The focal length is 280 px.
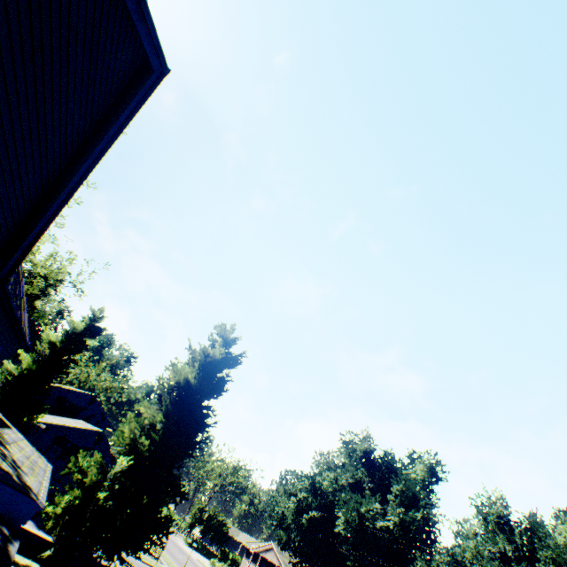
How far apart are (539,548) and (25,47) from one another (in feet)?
232

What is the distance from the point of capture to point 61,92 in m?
5.44

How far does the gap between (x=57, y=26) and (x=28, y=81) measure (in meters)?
1.01

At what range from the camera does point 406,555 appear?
1260 inches

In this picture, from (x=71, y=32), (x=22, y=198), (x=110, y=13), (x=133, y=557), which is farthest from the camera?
(x=133, y=557)

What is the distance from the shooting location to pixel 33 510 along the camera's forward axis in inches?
244

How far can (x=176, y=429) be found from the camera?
730 inches

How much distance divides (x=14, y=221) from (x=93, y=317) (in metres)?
30.6

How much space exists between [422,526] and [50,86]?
146 feet

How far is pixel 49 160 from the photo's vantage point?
6504 mm

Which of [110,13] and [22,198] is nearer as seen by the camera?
[110,13]

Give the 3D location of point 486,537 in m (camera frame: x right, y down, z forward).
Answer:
(31.76, 39.65, 44.28)

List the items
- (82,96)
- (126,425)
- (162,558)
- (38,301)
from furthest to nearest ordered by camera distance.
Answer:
(38,301) > (162,558) > (126,425) > (82,96)

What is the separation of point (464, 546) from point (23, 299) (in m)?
65.0

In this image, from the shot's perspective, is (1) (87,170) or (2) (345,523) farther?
(2) (345,523)

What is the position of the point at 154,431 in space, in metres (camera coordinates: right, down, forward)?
(-8.15, 9.38, 17.92)

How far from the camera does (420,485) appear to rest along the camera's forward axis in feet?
116

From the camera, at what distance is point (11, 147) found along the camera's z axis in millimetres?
5457

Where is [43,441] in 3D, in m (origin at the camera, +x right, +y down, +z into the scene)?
(-24.98, 16.48, 29.55)

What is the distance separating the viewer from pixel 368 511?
32.3 metres

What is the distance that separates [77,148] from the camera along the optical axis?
6.96m

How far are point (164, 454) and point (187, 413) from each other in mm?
3008

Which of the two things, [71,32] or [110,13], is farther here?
[110,13]
